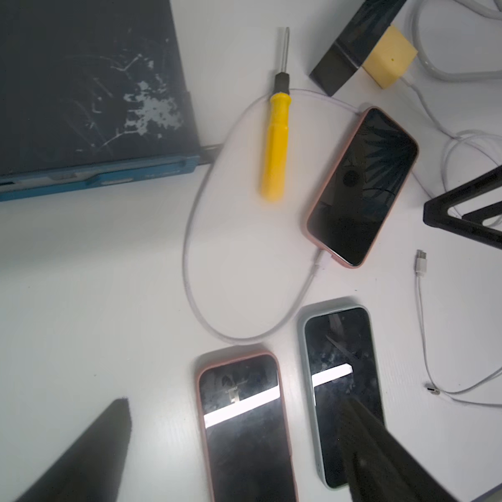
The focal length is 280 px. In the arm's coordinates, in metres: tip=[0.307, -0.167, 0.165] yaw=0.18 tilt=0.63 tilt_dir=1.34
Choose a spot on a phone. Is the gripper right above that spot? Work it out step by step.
Phone: at (366, 178)
Going straight down, the gripper lands at: (184, 331)
Gap right in the image ≈ 0.176 m
Gap up in the image ≈ 0.133 m
Image right, in the arm's axes = (cos(yaw), sin(yaw)) = (cos(0.18), sin(0.18)) = (0.984, 0.179)
Image up, in the arm's axes = (-sin(yaw), cos(yaw)) = (-0.179, 0.984)
Move = gap right × image right + gap up × image up = 0.176 × (0.984, 0.179) + 0.133 × (-0.179, 0.984) = (0.149, 0.162) m
New position = tip + move = (0.307, -0.167) + (0.149, 0.162) = (0.456, -0.005) m
Distance to move = √(0.149² + 0.162²) = 0.220 m
Lined up (within 0.02 m)? 0.220 ≥ 0.02, so no
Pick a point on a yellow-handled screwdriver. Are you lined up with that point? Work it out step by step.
Yellow-handled screwdriver: at (280, 100)
Going straight down, the gripper lands at: (184, 331)
Gap right in the image ≈ 0.083 m
Gap up in the image ≈ 0.194 m
Image right, in the arm's axes = (cos(yaw), sin(yaw)) = (cos(0.18), sin(0.18)) = (0.984, 0.179)
Image up, in the arm's axes = (-sin(yaw), cos(yaw)) = (-0.179, 0.984)
Move = gap right × image right + gap up × image up = 0.083 × (0.984, 0.179) + 0.194 × (-0.179, 0.984) = (0.047, 0.206) m
New position = tip + move = (0.307, -0.167) + (0.047, 0.206) = (0.354, 0.039) m
Distance to move = √(0.047² + 0.206²) = 0.211 m
Lined up (within 0.02 m)? 0.211 ≥ 0.02, so no
